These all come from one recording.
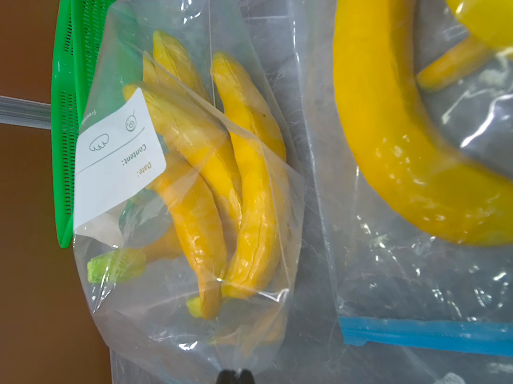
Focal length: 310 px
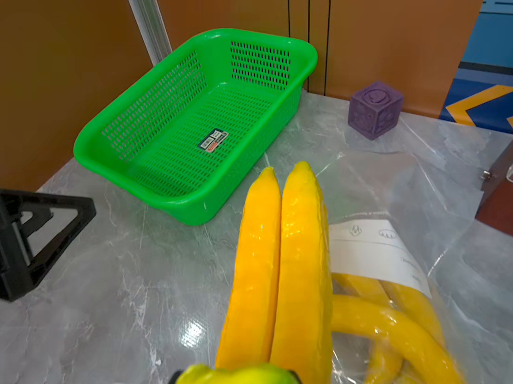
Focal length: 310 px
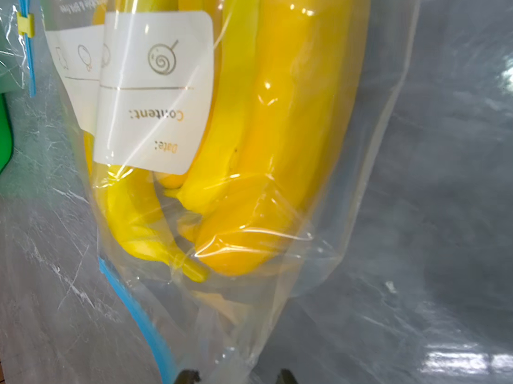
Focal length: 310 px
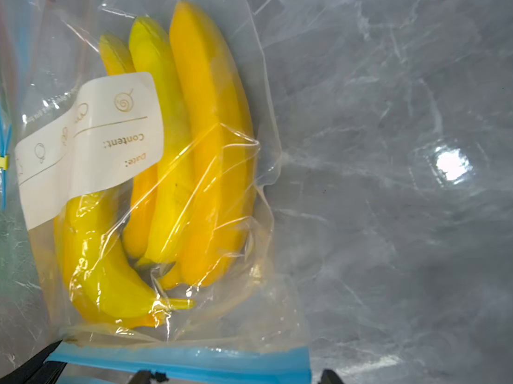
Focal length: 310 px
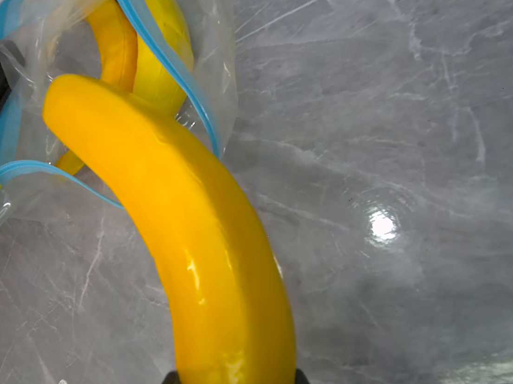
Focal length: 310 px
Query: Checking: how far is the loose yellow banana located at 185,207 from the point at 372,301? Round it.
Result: It comes to 11 cm.
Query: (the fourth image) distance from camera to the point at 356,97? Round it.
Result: About 17 cm.
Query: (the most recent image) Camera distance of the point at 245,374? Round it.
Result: The point at 245,374 sits about 7 cm away.
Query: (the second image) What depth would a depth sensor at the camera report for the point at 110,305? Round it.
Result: Roughly 40 cm from the viewpoint.
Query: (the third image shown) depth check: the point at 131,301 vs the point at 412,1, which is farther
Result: It's the point at 131,301.
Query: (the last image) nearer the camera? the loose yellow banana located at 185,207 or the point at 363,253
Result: It looks like the loose yellow banana located at 185,207 is nearer.
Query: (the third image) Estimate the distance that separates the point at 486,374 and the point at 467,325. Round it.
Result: It comes to 2 cm.
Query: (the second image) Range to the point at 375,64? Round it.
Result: Somewhere near 57 cm.
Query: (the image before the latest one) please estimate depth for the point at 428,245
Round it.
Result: 15 cm, roughly.
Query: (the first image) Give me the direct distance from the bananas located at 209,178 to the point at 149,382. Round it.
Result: approx 37 cm
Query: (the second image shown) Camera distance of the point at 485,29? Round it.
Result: Approximately 46 cm.
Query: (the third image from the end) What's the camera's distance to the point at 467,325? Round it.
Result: I'd estimate 13 cm.
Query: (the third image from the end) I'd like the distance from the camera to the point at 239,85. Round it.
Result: 11 cm.
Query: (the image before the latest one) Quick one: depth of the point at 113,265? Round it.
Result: That's 19 cm.
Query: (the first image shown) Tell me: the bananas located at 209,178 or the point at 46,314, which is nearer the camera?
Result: The bananas located at 209,178 is in front.
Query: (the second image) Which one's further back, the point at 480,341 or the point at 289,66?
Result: The point at 289,66 is further.
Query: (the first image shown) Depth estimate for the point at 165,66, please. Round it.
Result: The depth is 24 cm.
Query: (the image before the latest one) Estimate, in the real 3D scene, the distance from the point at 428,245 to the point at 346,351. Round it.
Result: About 7 cm, straight-line.
